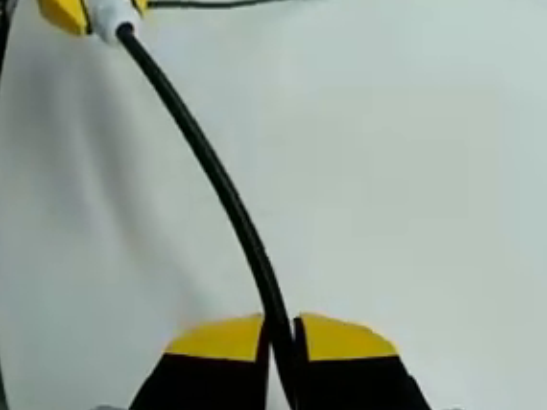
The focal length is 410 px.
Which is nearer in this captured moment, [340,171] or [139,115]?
[340,171]

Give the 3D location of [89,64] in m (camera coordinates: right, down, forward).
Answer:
(-0.168, -0.122, 0.325)

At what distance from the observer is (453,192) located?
0.215 meters

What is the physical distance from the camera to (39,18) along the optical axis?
40.9cm

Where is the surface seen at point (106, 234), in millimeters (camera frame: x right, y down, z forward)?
(-92, 20, 214)

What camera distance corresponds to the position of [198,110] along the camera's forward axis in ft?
0.897

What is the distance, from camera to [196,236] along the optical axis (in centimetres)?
21.1

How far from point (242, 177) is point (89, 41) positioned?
0.826 feet

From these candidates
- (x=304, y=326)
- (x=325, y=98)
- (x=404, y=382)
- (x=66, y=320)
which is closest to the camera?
(x=404, y=382)

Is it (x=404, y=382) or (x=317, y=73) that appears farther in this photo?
(x=317, y=73)

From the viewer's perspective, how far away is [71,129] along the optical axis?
0.886ft

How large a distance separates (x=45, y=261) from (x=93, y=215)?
0.040 m

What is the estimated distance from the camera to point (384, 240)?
0.202 metres

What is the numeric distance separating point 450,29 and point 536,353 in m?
0.290

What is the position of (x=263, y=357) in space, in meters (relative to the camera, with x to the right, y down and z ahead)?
(-0.002, 0.036, 0.090)

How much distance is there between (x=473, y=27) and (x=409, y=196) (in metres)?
0.221

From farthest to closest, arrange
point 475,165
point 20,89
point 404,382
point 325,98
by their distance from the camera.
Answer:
1. point 20,89
2. point 325,98
3. point 475,165
4. point 404,382

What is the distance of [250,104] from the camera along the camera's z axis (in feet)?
0.897

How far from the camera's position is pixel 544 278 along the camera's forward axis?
17.6 cm

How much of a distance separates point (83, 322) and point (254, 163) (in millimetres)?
132

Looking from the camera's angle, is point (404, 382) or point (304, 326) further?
point (304, 326)

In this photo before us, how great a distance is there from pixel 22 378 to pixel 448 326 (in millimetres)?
202

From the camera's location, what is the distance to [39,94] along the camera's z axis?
0.995 ft
